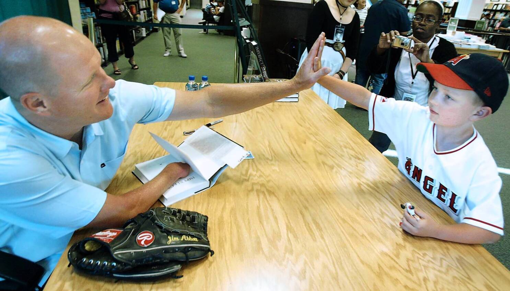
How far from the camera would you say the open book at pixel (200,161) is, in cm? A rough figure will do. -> Maybe 95 cm.
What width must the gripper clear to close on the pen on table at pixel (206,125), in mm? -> Close to 14 mm.
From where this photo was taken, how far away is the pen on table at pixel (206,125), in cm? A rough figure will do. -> 121 cm or so.
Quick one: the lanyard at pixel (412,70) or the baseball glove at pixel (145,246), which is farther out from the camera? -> The more distant is the lanyard.
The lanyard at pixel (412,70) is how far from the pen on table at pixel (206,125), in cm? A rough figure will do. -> Approximately 87 cm.
